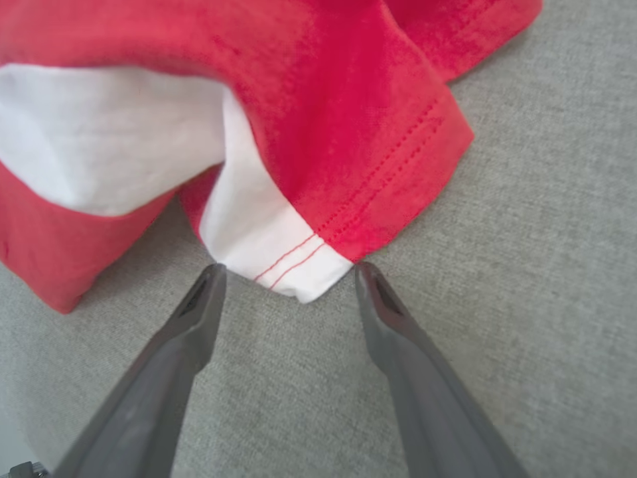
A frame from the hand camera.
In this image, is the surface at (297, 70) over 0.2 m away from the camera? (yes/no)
No
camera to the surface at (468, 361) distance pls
~8.5 cm
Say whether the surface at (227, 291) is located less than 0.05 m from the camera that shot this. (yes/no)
No
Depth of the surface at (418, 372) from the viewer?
~7.1 cm
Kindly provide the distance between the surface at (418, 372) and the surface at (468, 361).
~2.3 cm
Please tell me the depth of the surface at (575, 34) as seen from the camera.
~10.9 cm
